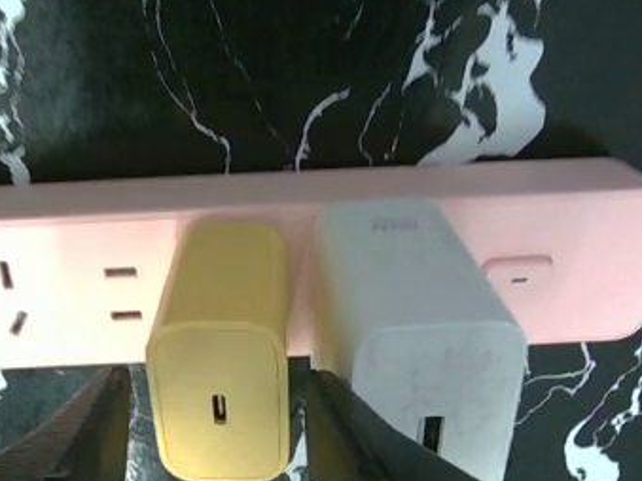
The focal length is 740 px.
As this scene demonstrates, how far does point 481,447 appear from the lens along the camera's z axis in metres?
0.146

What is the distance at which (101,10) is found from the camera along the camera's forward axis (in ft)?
0.587

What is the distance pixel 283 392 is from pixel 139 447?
11.4 centimetres

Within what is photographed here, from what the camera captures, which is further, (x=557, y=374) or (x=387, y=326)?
(x=557, y=374)

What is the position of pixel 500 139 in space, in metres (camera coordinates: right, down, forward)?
(0.047, -0.027, 0.208)

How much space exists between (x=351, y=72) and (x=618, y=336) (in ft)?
0.328

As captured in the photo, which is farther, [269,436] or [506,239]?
[506,239]

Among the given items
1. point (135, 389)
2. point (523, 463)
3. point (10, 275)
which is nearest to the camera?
point (10, 275)

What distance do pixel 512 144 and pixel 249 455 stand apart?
0.112 metres

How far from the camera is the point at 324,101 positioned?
19.7 centimetres

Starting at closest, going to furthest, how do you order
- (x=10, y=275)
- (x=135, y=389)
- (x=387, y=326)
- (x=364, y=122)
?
1. (x=387, y=326)
2. (x=10, y=275)
3. (x=364, y=122)
4. (x=135, y=389)

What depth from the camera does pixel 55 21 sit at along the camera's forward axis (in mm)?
178

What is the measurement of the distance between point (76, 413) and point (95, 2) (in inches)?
4.27

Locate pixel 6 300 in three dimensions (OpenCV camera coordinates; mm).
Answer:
(-80, 15, 179)

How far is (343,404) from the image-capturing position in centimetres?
12.0

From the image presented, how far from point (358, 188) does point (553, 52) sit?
0.061m

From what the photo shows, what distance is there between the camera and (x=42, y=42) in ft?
0.590

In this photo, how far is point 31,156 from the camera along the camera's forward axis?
0.192 metres

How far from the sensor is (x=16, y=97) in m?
0.185

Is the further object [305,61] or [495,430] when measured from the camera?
[305,61]

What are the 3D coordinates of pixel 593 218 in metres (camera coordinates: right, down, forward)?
(0.065, -0.005, 0.190)

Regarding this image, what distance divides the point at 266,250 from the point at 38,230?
0.183 ft

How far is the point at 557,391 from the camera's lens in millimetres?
250
